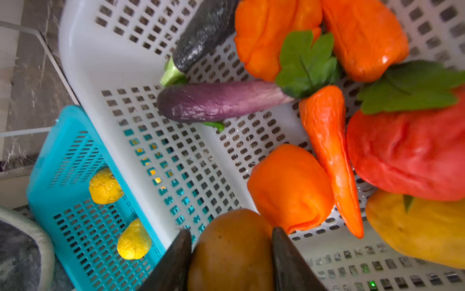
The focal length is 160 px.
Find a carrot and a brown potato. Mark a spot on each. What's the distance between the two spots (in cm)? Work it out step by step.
Carrot: at (322, 109), depth ~ 12.5 cm
Brown potato: at (231, 264), depth ~ 6.9 cm
Gap in the image plane ~ 10.1 cm
Depth gap = 12.5 - 6.9 = 5.6 cm
Straight-line distance = sqrt(gap in the image plane**2 + depth gap**2) = sqrt(10.1**2 + 5.6**2) = 11.5 cm
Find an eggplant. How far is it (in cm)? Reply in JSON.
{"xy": [204, 102], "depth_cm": 15.8}
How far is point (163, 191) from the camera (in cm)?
14.5
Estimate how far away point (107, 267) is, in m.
0.28
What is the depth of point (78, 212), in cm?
29.3
